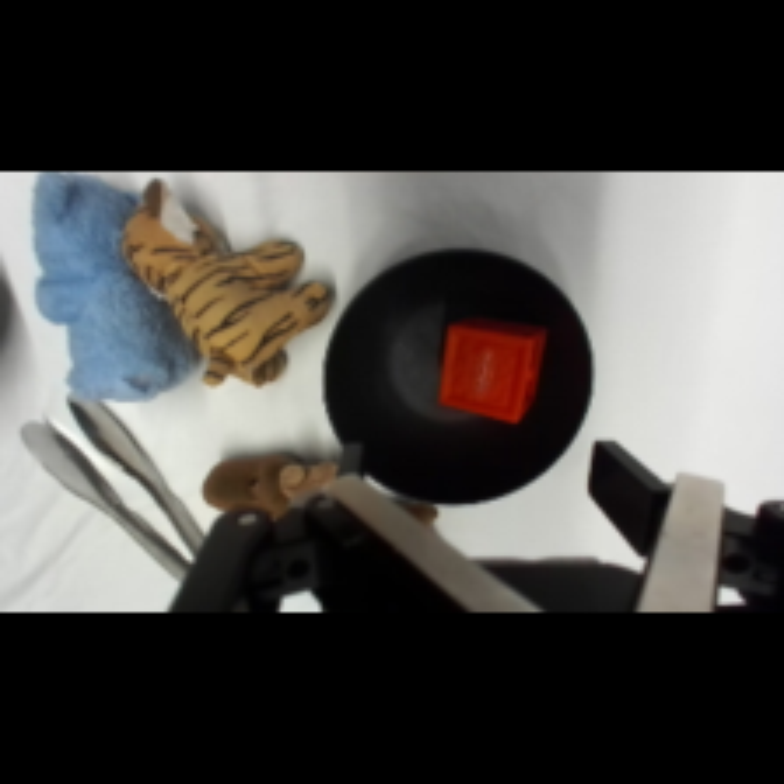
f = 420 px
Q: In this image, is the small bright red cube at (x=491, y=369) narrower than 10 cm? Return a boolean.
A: true
